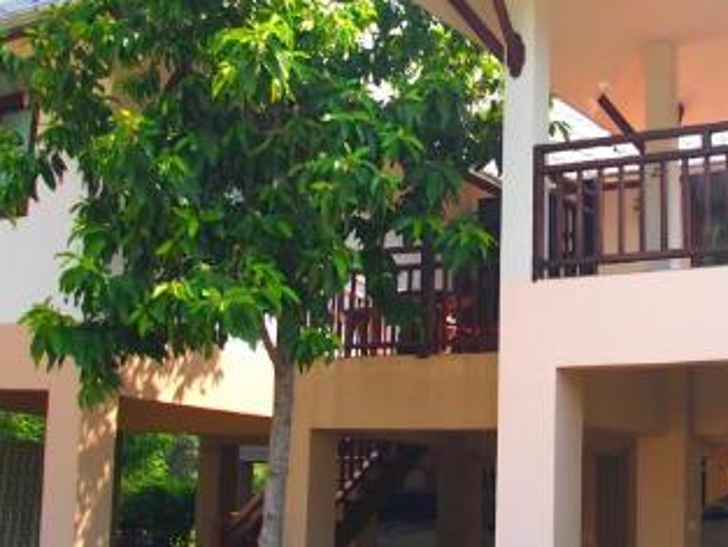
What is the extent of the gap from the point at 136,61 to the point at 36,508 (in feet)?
43.3

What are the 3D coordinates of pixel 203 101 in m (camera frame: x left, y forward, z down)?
(1.05, 10.18, -1.14)

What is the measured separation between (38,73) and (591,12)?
394cm

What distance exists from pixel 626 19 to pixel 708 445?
138 inches

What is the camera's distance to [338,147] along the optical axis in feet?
31.7

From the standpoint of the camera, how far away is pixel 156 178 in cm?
984

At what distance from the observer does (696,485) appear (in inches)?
458

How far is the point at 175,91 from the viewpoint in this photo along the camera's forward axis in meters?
10.2

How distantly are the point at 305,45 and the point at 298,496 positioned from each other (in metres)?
3.78

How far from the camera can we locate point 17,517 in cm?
2232

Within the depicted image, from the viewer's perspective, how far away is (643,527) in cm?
1150

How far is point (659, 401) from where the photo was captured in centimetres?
1116

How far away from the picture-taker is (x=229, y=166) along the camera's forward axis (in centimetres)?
1024

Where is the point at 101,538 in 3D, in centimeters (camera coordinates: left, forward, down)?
(201, 1220, 203)

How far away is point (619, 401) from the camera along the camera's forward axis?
1060 centimetres

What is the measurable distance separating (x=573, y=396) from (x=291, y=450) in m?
3.02

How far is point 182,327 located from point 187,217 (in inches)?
28.3

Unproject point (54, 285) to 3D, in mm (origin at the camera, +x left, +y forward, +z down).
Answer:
(2432, 12402, 78)
